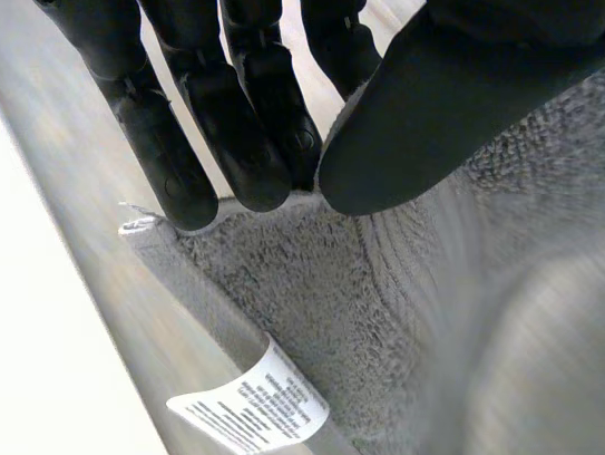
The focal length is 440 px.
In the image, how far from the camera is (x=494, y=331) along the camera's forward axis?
0.51m

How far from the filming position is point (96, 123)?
691 mm

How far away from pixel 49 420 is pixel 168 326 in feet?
0.61

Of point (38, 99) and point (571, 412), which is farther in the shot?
point (38, 99)

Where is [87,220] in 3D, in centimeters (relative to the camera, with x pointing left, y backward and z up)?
(32.8, -67.4, 1.1)

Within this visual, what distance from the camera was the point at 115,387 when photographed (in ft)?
2.00

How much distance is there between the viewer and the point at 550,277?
1.668ft

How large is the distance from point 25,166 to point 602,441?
87.4 cm

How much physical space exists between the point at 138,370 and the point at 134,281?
0.407 feet

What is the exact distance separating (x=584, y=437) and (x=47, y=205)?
78.7cm

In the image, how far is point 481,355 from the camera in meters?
0.51

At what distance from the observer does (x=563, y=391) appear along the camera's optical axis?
485 millimetres

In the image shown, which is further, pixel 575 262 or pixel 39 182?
pixel 39 182

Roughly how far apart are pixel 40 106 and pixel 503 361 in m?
0.79

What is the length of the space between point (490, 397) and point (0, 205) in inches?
28.92

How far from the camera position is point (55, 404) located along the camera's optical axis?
1.926 feet

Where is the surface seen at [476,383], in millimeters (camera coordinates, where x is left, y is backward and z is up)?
(-202, -504, -180)

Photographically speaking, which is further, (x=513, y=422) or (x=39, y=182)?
(x=39, y=182)

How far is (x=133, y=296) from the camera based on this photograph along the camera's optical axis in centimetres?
63.6

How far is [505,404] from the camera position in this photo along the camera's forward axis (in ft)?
1.62

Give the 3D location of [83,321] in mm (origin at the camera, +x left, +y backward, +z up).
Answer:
(314, -635, -135)
